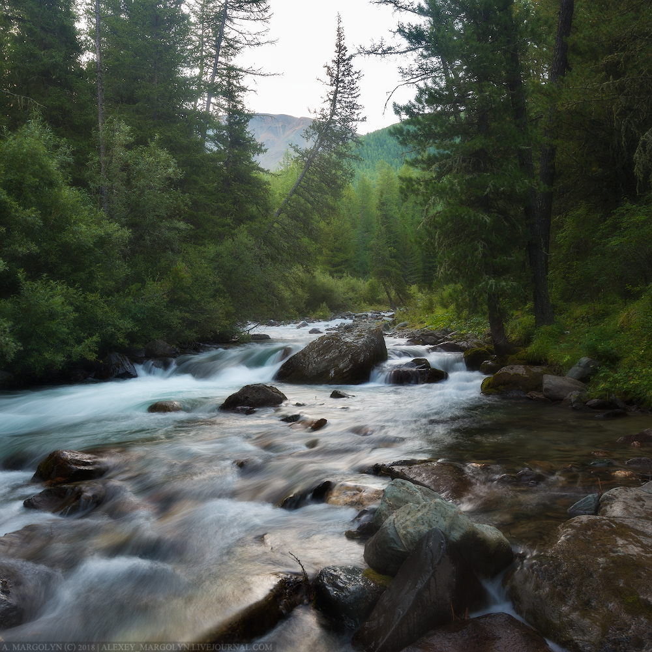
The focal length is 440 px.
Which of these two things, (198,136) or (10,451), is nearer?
(10,451)

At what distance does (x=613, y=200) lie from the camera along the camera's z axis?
1471cm

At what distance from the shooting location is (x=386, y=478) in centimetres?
612

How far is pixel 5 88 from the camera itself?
62.3 ft

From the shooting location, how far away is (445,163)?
12.4 metres

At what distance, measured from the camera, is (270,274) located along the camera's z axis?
2270 centimetres

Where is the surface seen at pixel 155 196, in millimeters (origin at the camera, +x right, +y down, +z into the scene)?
(-6979, -5298, 17984)

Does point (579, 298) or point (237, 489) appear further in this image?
point (579, 298)

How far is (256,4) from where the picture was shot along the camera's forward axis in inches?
1033

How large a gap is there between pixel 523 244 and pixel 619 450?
7.79 meters

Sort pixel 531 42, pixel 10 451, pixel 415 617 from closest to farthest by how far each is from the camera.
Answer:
pixel 415 617 → pixel 10 451 → pixel 531 42

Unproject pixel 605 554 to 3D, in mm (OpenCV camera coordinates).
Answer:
(2212, 1809, 3479)

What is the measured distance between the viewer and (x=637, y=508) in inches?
163

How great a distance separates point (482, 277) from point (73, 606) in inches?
436

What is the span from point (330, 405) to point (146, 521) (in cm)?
614

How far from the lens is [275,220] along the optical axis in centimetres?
2523

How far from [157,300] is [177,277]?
216cm

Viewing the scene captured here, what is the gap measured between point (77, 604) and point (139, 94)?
979 inches

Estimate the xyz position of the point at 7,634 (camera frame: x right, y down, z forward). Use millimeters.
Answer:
(-2461, 2385, 3395)

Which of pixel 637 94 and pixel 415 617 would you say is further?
pixel 637 94

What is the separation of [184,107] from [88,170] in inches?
329

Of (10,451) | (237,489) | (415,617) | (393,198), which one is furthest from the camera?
(393,198)

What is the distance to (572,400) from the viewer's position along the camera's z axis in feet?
31.4
